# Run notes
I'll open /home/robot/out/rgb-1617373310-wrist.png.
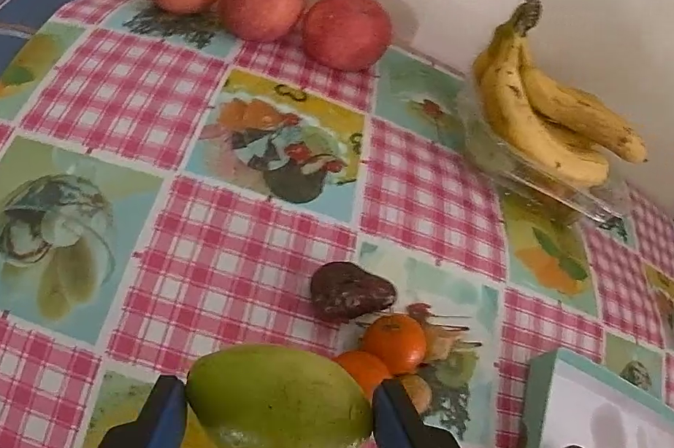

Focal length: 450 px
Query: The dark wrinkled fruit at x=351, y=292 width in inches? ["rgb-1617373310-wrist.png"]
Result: 1.3 inches.
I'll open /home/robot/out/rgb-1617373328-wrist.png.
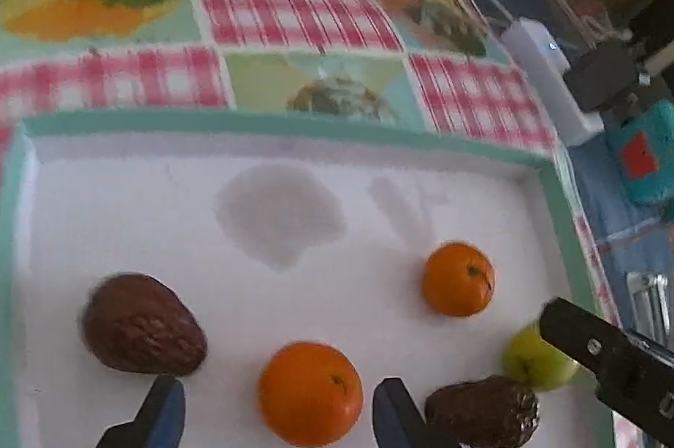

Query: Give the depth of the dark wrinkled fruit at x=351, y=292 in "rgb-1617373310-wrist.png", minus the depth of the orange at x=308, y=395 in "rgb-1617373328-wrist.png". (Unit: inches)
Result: 3.8 inches.
